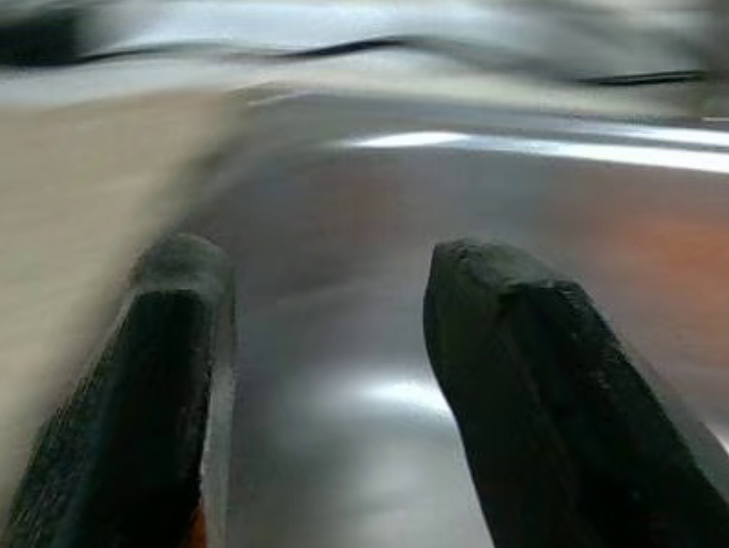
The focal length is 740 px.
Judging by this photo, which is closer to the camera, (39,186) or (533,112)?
(39,186)

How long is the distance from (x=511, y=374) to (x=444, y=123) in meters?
0.311

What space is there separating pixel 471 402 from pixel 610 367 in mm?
20

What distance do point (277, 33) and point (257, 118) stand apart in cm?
10.9

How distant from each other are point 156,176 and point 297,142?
85 mm

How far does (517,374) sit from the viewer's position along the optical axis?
73mm

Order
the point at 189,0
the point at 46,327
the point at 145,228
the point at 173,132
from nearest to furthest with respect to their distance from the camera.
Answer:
the point at 46,327, the point at 145,228, the point at 173,132, the point at 189,0

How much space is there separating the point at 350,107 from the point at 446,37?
9.3cm

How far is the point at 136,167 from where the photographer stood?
1.013 ft

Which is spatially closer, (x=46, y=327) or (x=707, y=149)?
(x=46, y=327)

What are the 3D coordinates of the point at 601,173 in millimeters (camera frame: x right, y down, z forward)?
(111, -49, 359)

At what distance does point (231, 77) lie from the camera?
42.7 cm

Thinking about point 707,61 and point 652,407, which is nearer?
point 652,407

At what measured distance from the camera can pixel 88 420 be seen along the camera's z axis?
61 mm

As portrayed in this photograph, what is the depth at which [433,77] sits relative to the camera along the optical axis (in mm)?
427

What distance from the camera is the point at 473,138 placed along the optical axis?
0.367 meters

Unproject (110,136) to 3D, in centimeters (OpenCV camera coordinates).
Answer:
(-12.4, -6.7, 34.0)

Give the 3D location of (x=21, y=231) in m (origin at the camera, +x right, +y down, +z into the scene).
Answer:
(-0.130, -0.016, 0.263)

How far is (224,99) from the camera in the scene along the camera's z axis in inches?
14.93

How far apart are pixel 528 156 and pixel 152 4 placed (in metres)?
0.278

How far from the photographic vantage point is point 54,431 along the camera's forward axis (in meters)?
0.063

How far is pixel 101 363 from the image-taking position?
6.7 cm

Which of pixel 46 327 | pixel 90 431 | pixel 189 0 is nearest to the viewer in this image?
pixel 90 431
